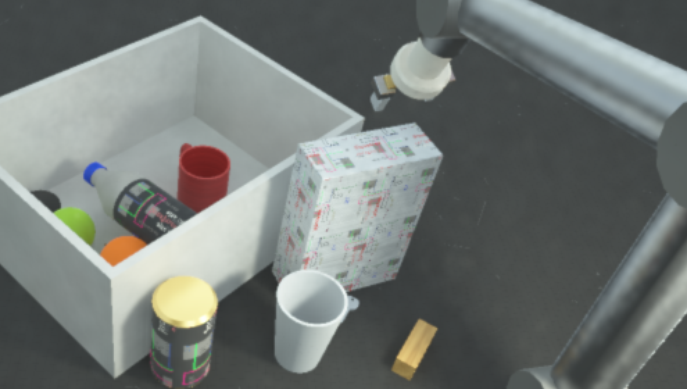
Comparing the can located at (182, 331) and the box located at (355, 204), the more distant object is the box.
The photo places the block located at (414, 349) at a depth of thirty-three inches.
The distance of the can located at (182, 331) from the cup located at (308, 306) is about seven inches.
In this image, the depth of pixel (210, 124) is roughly forty-four inches.
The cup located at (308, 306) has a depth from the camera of thirty-three inches.
